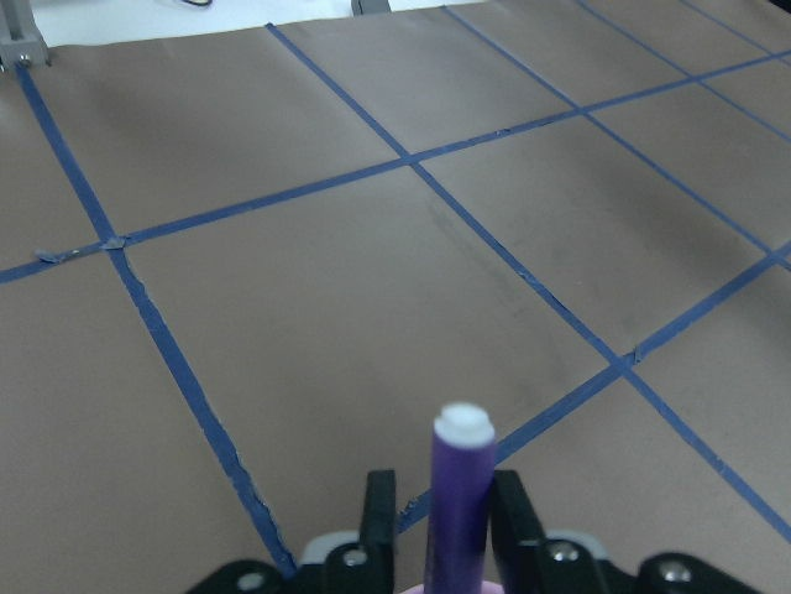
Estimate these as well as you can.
Question: Quick one: lateral offset from the jaws to the purple pen seen at (462, 454)? Tell me briefly.
Answer: Looks like 0.003 m to the right.

Question: Homework: in the wrist camera image, how far above or below the gripper axis is the purple pen seen at (462, 454)? Tell me briefly.
Answer: A correction of 0.022 m up.

Question: What depth would a depth sensor at the camera report for the purple pen seen at (462, 454)? Tell me briefly.
Answer: I'd say 0.138 m.

